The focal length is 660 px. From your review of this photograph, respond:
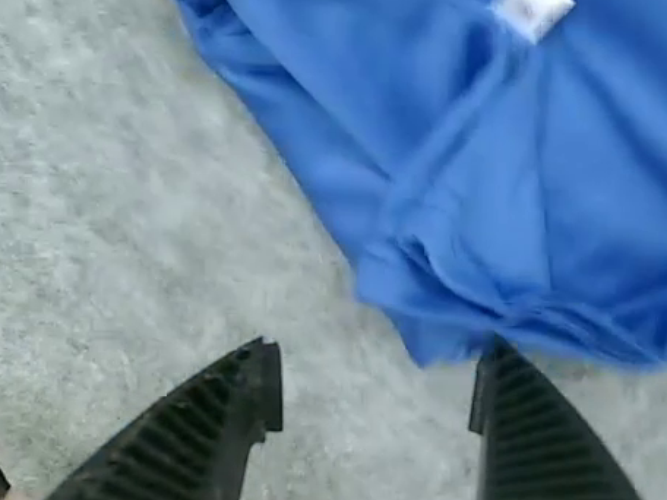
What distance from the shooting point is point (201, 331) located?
24.1 centimetres

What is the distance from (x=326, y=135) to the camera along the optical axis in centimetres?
20.5

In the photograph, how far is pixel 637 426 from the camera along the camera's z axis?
10.73 inches

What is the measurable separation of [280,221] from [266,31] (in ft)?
0.214

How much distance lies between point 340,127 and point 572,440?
12.6cm

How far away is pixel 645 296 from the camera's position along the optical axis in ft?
0.738

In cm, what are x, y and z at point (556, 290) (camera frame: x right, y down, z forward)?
(7.5, 1.4, 22.4)

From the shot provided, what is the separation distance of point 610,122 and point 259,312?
13.2cm

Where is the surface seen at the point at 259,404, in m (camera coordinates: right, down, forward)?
(-0.014, 0.029, 0.122)

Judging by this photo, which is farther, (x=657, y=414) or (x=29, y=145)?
(x=657, y=414)

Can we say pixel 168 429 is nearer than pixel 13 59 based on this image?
Yes

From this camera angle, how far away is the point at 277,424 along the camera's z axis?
0.128 metres

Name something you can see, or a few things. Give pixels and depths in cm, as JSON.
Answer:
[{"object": "blue shirt", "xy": [521, 148], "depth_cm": 20.9}]

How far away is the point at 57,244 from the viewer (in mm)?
226

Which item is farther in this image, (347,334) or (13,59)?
(347,334)

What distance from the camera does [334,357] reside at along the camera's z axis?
25.0 centimetres

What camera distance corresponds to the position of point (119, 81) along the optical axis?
208 mm

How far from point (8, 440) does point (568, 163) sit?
0.226 metres
